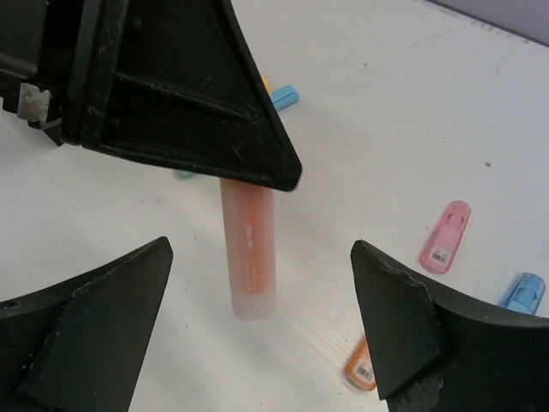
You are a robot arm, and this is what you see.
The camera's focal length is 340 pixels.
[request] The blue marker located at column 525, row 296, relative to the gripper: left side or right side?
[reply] right
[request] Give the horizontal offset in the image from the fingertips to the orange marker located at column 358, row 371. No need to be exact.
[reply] right: 8 cm
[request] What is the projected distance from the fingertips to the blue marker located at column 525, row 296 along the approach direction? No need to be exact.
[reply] 5 cm
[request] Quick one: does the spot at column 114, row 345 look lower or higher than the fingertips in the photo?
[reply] lower
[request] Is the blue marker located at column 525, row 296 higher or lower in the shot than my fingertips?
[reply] lower
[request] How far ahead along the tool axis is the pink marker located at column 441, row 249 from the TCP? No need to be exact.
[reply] 9 cm
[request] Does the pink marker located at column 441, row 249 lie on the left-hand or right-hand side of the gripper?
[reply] right
